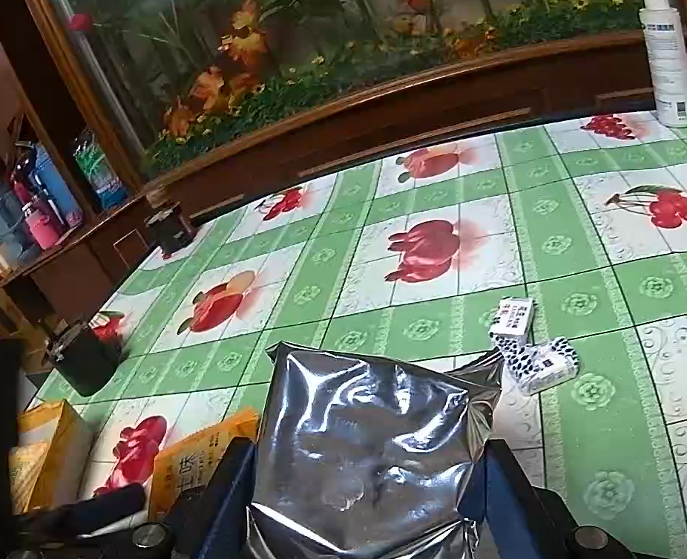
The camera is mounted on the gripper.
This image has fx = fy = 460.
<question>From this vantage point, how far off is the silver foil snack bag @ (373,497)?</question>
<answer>99 mm</answer>
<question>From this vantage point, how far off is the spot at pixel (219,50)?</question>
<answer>1175 mm</answer>
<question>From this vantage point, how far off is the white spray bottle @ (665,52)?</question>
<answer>343 mm</answer>
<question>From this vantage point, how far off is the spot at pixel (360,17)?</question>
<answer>1110 mm</answer>
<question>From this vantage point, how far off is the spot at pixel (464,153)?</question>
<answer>498 mm</answer>
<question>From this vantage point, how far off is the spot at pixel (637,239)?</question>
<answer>272 mm</answer>
